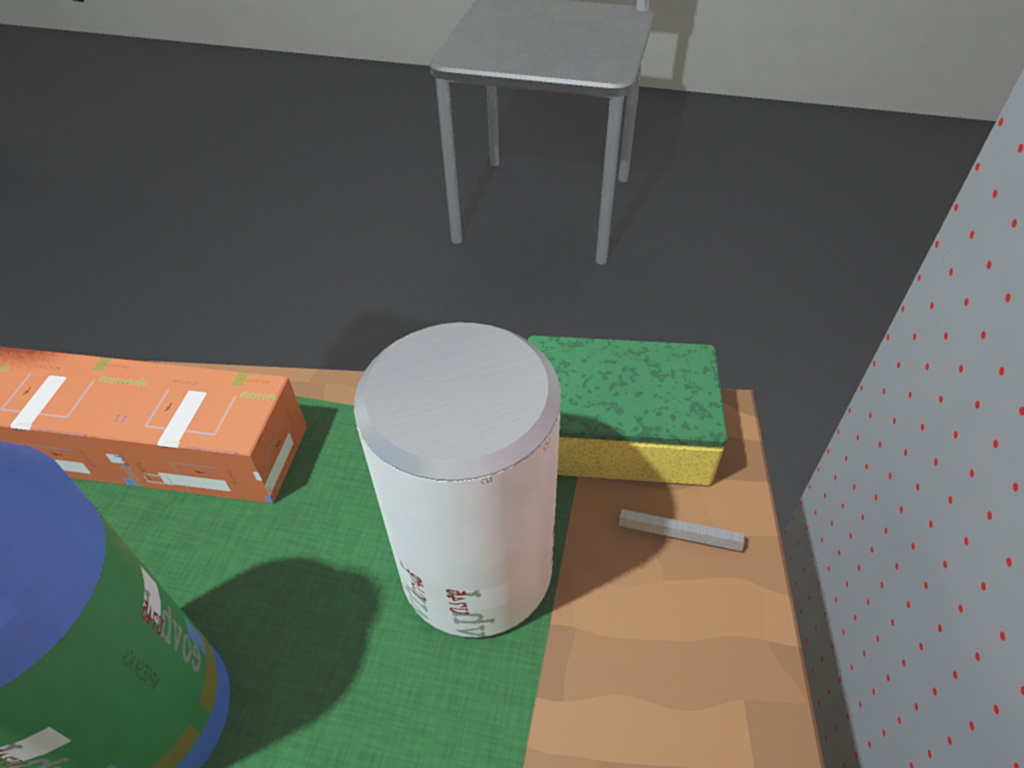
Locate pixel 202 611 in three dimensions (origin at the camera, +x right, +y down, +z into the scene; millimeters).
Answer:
(-133, 97, 306)

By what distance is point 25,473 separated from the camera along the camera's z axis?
18.2 centimetres

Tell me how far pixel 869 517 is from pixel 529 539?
0.217 metres

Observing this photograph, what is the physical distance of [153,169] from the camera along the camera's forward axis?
2.118 m

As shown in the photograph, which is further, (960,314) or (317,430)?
(317,430)

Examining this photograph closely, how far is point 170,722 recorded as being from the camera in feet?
0.783

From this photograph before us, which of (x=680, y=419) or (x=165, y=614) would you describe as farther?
(x=680, y=419)

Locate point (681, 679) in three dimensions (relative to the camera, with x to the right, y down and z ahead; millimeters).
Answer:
(67, 117, 284)

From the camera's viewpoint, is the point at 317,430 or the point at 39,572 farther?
the point at 317,430

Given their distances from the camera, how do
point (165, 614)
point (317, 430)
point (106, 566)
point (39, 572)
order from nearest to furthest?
1. point (39, 572)
2. point (106, 566)
3. point (165, 614)
4. point (317, 430)

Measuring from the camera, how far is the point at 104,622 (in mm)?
198

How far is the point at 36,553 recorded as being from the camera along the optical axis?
0.570 ft

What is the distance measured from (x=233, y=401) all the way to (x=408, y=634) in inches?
5.27

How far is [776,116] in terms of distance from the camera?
7.427 ft

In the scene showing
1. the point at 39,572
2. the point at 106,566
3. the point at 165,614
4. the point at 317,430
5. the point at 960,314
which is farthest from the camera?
the point at 317,430

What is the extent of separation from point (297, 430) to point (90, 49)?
9.975 feet

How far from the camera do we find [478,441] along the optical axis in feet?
0.693

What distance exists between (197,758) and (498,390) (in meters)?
0.178

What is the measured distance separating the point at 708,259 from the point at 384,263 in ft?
2.676

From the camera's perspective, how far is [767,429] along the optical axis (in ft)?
4.696

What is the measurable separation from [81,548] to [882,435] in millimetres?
347

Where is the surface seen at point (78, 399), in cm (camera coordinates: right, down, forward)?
(-20.3, 0.7, 33.5)

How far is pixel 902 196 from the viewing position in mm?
1960
